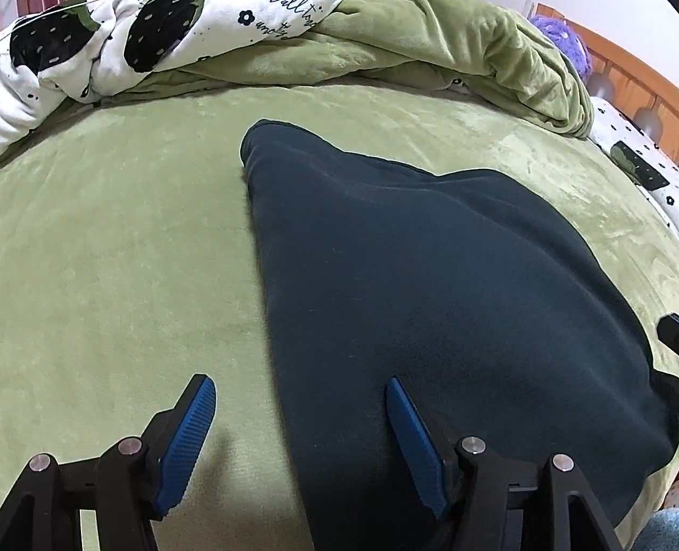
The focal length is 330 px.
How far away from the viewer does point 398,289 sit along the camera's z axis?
0.151 m

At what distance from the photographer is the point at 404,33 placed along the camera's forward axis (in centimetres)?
44.4

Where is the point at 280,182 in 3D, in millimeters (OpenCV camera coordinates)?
(-39, -64, 217)

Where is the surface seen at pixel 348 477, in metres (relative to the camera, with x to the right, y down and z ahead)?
(0.005, 0.074, 0.106)

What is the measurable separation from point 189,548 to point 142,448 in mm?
107

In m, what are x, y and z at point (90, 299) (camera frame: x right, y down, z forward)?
(-0.181, 0.015, 0.191)

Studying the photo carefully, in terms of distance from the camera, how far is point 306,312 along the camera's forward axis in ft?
0.512

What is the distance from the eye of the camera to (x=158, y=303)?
0.658ft

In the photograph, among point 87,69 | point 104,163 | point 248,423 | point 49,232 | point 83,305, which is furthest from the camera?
point 87,69

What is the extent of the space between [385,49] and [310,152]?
0.382 metres

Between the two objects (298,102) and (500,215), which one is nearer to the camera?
(500,215)

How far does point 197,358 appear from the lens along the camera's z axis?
0.181 meters

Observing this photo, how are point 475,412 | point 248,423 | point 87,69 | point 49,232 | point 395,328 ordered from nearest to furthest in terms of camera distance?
1. point 475,412
2. point 395,328
3. point 248,423
4. point 49,232
5. point 87,69

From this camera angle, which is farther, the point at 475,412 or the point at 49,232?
the point at 49,232

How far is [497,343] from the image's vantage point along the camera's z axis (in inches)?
5.19

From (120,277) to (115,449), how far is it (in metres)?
0.187

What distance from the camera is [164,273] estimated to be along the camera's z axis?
0.217 meters

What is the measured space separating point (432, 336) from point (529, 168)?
432 mm

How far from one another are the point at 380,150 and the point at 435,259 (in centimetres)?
24.6

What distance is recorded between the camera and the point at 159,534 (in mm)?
111

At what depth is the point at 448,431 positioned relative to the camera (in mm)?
81

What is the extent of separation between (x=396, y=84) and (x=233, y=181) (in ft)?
1.473

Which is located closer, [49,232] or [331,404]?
[331,404]
